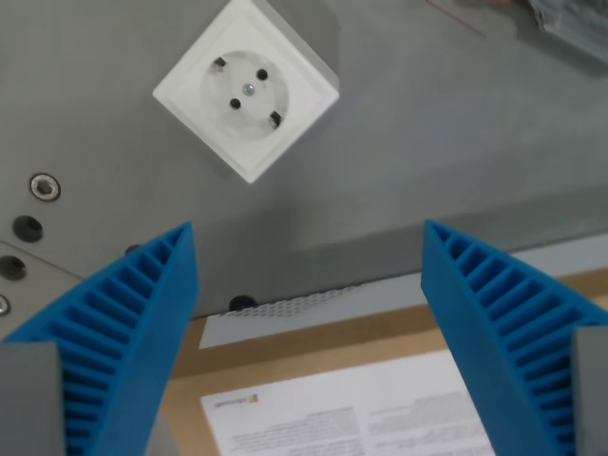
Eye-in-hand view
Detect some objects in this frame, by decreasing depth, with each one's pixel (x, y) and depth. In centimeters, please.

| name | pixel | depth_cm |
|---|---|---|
| metal screw | [5, 306] | 36.5 |
| metal screw | [44, 186] | 33.1 |
| white printed paper | [417, 406] | 31.6 |
| cardboard box | [408, 332] | 30.0 |
| metal screw | [248, 89] | 27.4 |
| white power socket | [249, 86] | 27.4 |

